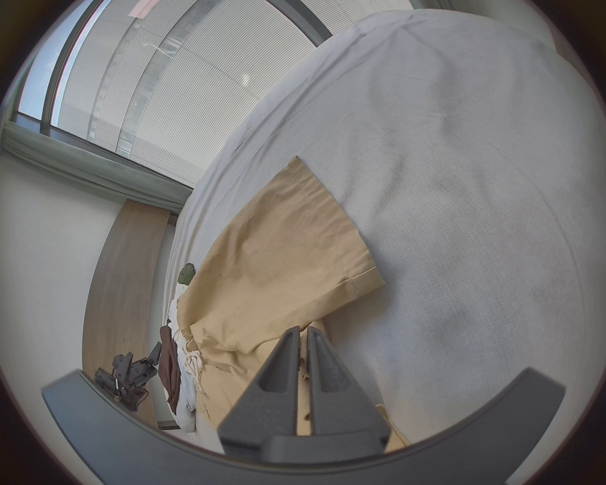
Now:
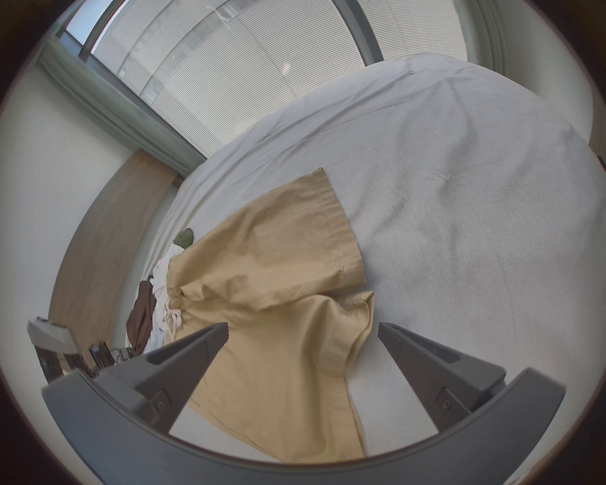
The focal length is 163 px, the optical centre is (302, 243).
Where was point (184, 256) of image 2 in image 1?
[186, 295]
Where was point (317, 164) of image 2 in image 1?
[291, 154]
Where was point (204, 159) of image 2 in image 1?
[191, 190]
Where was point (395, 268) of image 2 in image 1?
[419, 249]
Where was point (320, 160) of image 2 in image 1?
[293, 149]
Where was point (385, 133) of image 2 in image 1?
[354, 95]
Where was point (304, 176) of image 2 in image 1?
[280, 171]
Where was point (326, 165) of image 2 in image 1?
[301, 152]
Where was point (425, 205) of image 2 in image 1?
[431, 154]
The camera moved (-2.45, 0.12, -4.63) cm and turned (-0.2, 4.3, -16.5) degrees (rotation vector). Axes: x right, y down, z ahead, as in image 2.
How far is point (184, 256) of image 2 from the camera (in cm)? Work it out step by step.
In image 1: (186, 295)
Lens distortion: too large to triangulate
Estimated depth: about 31.4 cm
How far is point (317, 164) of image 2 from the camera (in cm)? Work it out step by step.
In image 1: (291, 154)
Lens distortion: too large to triangulate
Estimated depth: about 30.8 cm
